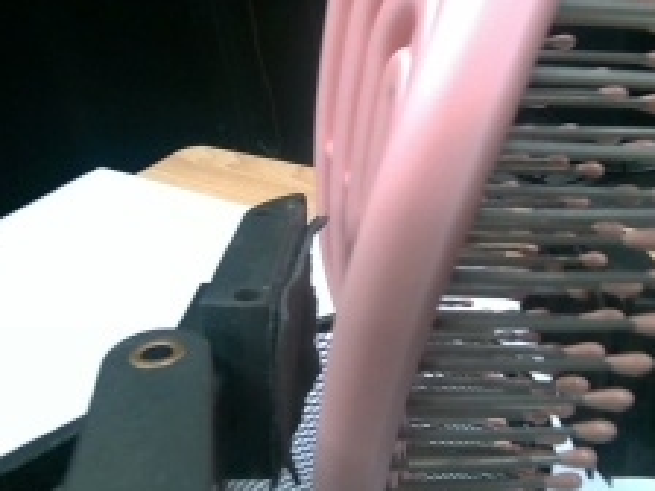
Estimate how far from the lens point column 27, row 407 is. 13.0 in.
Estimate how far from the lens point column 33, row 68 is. 46.5 in.
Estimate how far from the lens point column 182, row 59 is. 55.2 in.
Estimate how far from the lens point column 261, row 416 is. 3.0 in.
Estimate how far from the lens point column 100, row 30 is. 49.4 in.
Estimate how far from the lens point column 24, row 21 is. 45.2 in.
